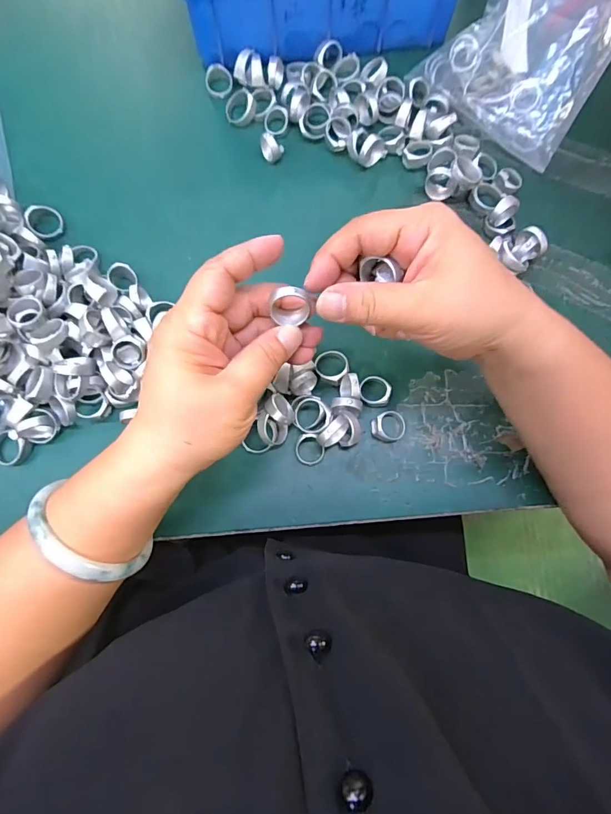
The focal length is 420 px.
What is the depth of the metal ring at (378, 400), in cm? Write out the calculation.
Opposite edges: (360, 391), (392, 391)
Actual span ~ 2.4 cm
Span in pixels = 392 - 360 = 32 px
Depth = focal length * actual span / span in pixels = 420 * 2.4 / 32 = 31.5 cm
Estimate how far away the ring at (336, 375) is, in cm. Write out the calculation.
Opposite edges: (334, 350), (334, 386)
Actual span ~ 2.7 cm
Span in pixels = 386 - 350 = 36 px
Depth = focal length * actual span / span in pixels = 420 * 2.7 / 36 = 31.5 cm
